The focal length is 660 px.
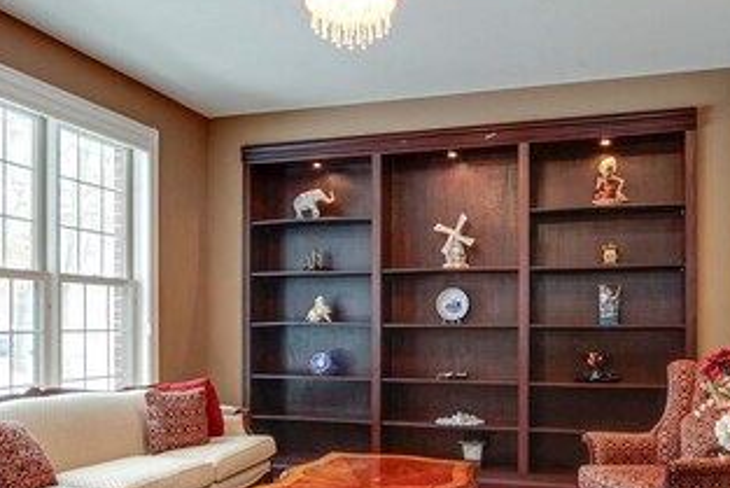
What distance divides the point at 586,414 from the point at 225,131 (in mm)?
3694

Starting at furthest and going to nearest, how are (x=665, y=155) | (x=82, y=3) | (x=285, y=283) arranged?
(x=285, y=283)
(x=665, y=155)
(x=82, y=3)

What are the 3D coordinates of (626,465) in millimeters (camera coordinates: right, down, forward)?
(1441, 1225, 3488)

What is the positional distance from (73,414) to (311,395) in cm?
217

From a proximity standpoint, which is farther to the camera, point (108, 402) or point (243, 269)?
point (243, 269)

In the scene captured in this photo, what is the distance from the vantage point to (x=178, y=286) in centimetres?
525

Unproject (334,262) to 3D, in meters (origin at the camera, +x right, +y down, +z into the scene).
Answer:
(-0.24, 0.17, 5.47)

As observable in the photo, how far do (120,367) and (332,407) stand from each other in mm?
1673

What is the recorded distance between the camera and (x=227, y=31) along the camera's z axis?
13.4 feet

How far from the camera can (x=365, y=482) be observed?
2937 mm

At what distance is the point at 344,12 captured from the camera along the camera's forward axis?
295 centimetres

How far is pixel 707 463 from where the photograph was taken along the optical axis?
2.78m

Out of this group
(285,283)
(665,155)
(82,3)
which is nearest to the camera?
(82,3)

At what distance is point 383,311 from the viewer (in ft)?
16.8

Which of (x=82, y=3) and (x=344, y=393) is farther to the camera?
(x=344, y=393)

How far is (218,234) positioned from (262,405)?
4.84 feet

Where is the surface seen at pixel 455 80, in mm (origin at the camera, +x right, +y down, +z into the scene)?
(646, -1123, 4809)

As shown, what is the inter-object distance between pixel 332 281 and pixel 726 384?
3.52m

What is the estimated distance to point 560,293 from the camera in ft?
15.9

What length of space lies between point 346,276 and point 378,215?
599 millimetres

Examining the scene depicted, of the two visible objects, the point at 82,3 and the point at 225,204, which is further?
the point at 225,204

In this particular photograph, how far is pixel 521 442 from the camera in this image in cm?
454

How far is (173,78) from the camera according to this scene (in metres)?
4.90
